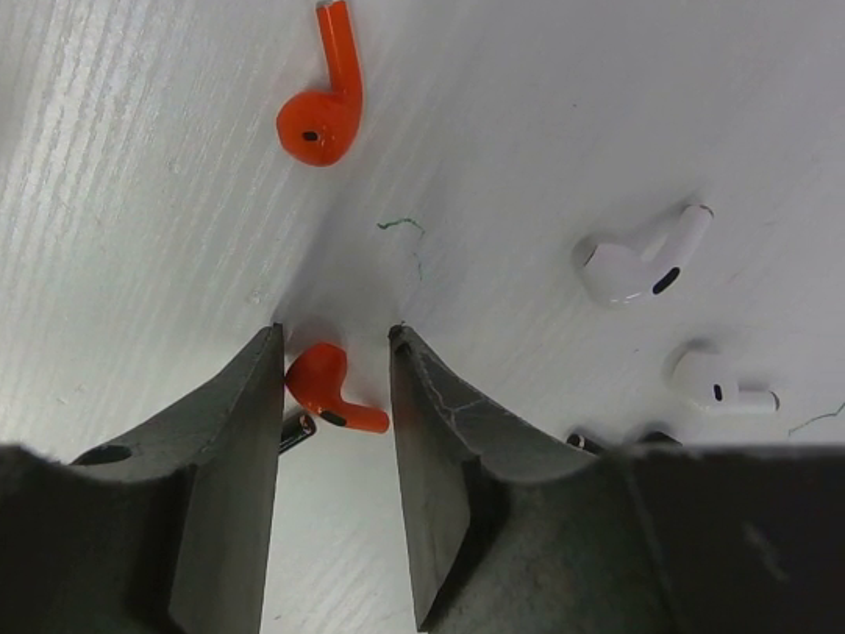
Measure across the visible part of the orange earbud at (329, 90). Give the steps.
Actual span ≈ 2.7 cm
Edge pixels: (304, 161), (351, 30)
Span in the image = √((351 − 304)² + (161 − 30)²) = 139 px
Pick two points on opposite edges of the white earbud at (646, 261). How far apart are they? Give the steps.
Actual span ≈ 2.8 cm
Edge pixels: (587, 286), (702, 238)
Span in the image = √((702 − 587)² + (286 − 238)²) = 125 px
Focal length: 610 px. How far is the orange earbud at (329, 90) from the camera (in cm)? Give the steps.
Distance = focal length × actual span / span in the image = 610 × 2.7 / 139 = 11.8 cm
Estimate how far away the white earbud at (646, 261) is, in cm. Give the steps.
Distance = focal length × actual span / span in the image = 610 × 2.8 / 125 = 13.7 cm
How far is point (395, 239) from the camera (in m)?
0.142
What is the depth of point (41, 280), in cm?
14.2
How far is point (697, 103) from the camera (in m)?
0.133
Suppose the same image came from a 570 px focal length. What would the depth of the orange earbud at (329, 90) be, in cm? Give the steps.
Distance = focal length × actual span / span in the image = 570 × 2.7 / 139 = 11.1 cm
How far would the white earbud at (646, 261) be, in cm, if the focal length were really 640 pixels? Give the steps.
Distance = focal length × actual span / span in the image = 640 × 2.8 / 125 = 14.3 cm
